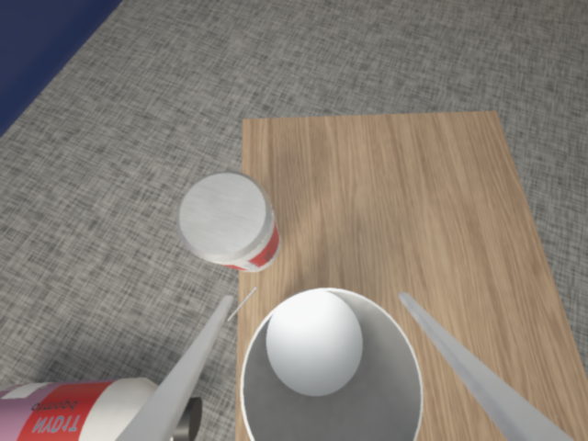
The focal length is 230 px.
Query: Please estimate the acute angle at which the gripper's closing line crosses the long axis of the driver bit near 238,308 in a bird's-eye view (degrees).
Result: About 49°
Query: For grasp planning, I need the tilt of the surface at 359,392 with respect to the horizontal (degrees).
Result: About 89°
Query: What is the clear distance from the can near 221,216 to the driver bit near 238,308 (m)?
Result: About 0.016 m
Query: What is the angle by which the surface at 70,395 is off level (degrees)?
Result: About 62°
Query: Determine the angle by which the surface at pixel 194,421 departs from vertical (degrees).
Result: About 0°
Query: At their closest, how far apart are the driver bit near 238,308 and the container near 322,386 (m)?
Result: About 0.030 m
